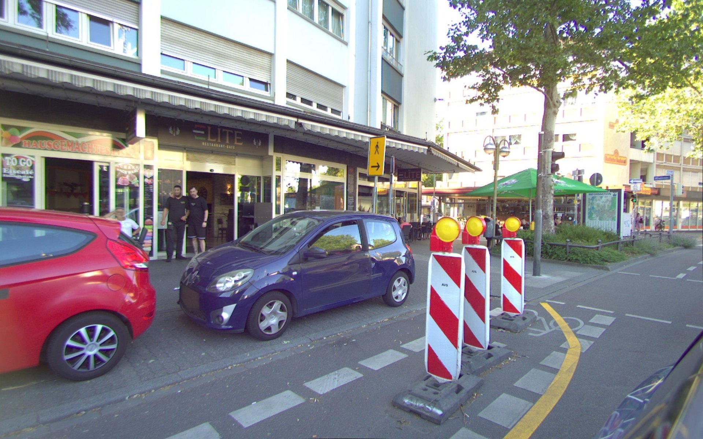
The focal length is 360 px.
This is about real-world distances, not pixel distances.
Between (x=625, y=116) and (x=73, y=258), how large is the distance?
3387 centimetres

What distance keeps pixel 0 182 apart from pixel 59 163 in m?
4.69

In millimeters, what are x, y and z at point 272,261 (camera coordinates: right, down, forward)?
(-867, 527, 4271)

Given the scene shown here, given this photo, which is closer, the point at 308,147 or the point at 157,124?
the point at 157,124

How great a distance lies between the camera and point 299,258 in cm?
449

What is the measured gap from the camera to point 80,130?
7.73m

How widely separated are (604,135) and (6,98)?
34.7m

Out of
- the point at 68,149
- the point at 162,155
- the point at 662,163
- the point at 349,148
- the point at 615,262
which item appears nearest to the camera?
the point at 68,149

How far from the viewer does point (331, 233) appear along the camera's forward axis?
6720 millimetres

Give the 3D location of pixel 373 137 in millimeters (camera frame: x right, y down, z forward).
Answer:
(643, -1781, 8679)

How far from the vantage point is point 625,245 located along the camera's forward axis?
1240 centimetres

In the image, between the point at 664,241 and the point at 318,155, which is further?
the point at 664,241

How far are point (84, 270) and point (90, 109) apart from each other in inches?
247

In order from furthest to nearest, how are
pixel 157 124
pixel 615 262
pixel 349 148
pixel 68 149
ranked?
pixel 349 148 > pixel 615 262 > pixel 157 124 > pixel 68 149

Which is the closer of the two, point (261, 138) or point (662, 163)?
point (261, 138)

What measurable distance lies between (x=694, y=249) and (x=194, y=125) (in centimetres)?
1886

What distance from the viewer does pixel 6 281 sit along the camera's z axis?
278cm

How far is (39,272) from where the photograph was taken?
2947mm

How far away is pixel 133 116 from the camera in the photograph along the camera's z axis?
24.6 feet

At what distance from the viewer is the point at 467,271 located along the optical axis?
888cm

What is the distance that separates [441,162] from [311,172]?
8074 millimetres

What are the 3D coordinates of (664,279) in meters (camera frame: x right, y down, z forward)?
(7.21, 1.40, 8.26)

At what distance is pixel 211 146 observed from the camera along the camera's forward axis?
383 inches
